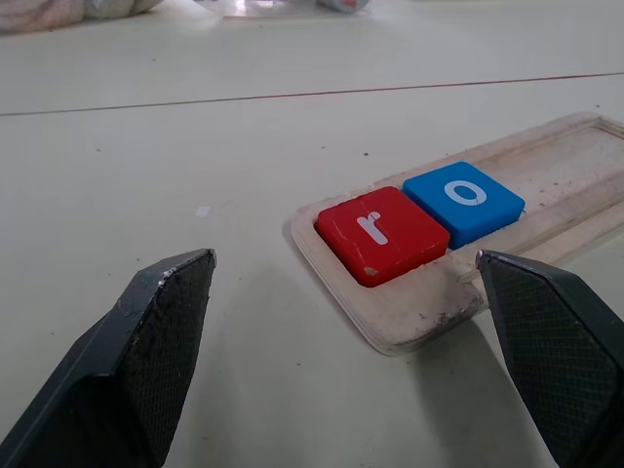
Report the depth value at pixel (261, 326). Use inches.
Depth: 4.2 in.
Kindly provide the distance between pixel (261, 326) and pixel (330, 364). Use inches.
Roughly 0.9 in.
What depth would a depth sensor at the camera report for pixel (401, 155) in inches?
Close to 6.6 in.
